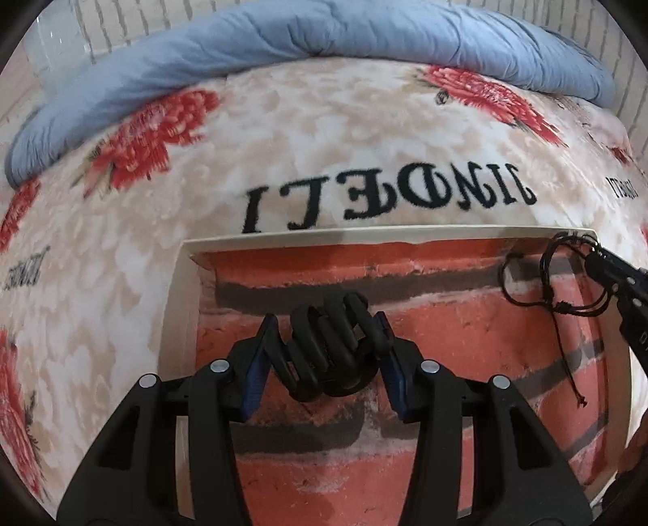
Question: If I'm looking through this camera, how far away is the spot at pixel x=342, y=345 in inches?
Answer: 3.1 in

Question: Please estimate how far the spot at pixel x=457, y=145 lies from the spot at pixel x=152, y=391. (in inches)
Answer: 11.4 in

Question: I'd like the distance from the camera to the spot at pixel x=195, y=170. (in inches)
Answer: 8.1 in

Question: Which is nearer in depth, the spot at pixel x=152, y=391 or the spot at pixel x=139, y=236?
Answer: the spot at pixel x=152, y=391

Question: Tell me: the spot at pixel x=457, y=145 or the spot at pixel x=210, y=102, which is nearer the camera?
Answer: the spot at pixel x=457, y=145

